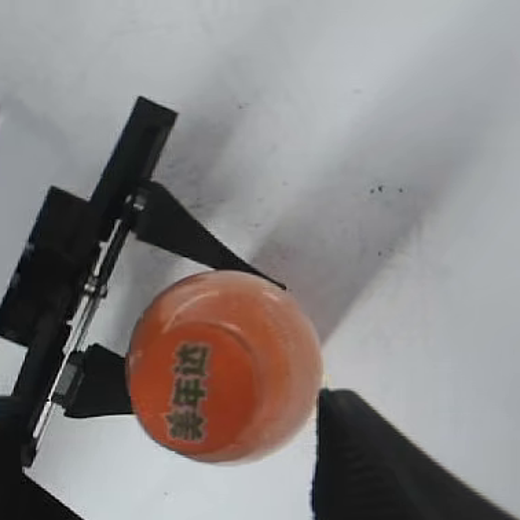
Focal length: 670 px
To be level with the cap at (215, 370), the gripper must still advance 3.4 centimeters.
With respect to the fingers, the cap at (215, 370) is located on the right.
